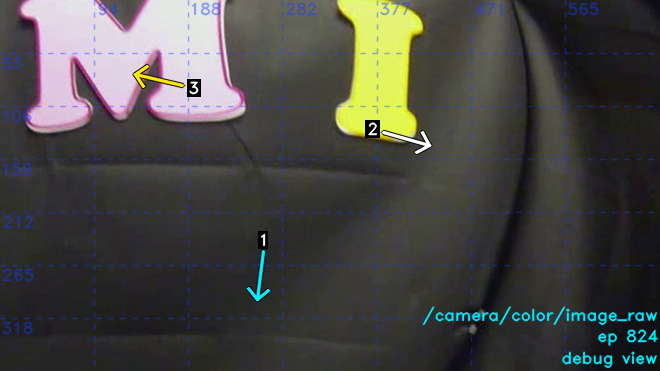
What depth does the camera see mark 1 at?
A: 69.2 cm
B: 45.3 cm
A
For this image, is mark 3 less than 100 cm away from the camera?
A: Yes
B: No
A
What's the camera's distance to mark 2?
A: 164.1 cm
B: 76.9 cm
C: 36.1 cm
B
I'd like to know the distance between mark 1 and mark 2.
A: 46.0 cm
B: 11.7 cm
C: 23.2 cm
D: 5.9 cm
A
